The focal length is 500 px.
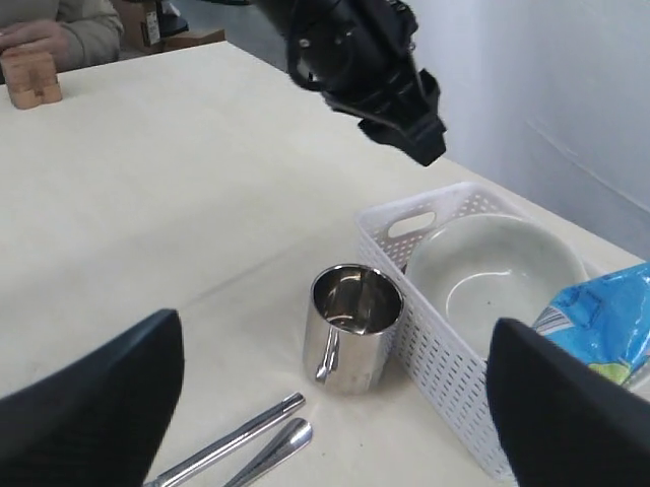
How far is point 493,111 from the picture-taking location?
3.041ft

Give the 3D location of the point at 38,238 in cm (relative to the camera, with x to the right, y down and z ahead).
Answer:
(-27.0, 1.5, 47.6)

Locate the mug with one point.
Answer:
(350, 325)

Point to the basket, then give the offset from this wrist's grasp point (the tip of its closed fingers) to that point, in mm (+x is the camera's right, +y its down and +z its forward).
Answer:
(447, 346), offset (80, 48, 213)

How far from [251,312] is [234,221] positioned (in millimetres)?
126

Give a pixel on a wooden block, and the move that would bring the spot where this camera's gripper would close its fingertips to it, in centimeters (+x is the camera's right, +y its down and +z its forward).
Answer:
(30, 82), offset (-37.9, -21.4, 53.1)

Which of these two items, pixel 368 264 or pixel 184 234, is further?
pixel 184 234

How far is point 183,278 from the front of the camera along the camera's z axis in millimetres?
456

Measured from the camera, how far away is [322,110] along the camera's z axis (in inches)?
29.35

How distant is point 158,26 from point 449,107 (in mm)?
1893

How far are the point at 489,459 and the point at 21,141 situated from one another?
0.592 metres

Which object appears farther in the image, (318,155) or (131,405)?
(318,155)

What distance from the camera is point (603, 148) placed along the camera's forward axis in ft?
2.679

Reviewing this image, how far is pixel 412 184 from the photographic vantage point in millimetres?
614

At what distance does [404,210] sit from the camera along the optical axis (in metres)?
0.436

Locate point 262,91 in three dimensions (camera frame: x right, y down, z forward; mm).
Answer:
(-95, -201, 770)

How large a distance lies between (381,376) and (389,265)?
89mm

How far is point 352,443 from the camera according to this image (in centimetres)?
35.3

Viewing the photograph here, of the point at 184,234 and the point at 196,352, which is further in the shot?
the point at 184,234

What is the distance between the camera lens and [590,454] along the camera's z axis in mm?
78
